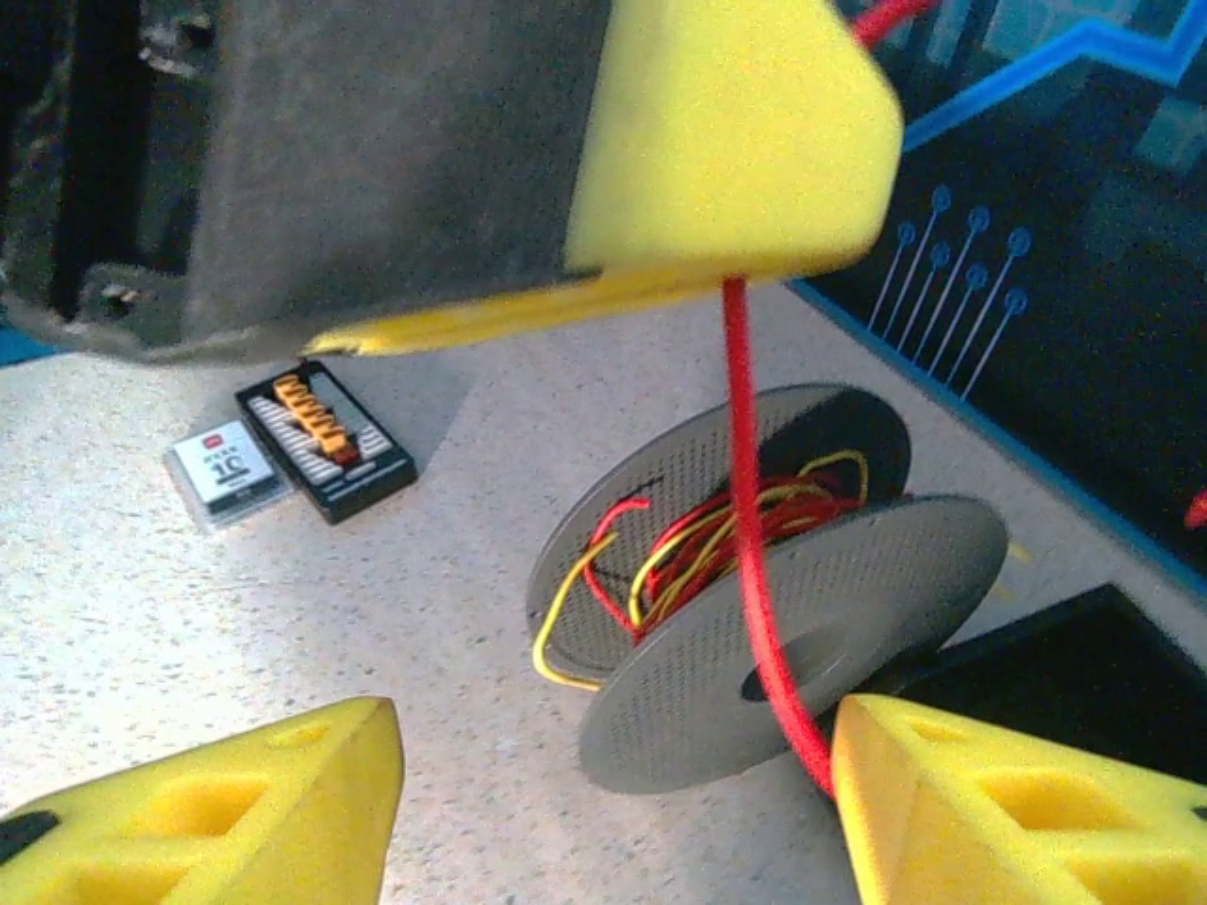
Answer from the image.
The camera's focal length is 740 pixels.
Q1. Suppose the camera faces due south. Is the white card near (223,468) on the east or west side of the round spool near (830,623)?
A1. east

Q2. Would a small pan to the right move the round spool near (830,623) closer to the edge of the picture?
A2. no

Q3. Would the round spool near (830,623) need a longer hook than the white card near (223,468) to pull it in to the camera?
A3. no

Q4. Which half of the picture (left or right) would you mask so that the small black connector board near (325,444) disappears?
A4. left

